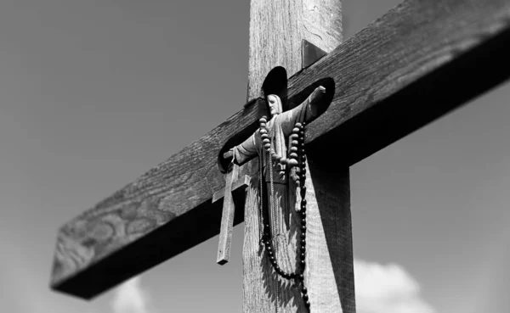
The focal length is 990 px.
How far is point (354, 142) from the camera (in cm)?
134.0
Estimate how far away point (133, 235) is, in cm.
160.1
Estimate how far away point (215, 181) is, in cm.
153.3
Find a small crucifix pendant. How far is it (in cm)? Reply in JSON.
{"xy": [228, 210], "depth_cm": 146.0}
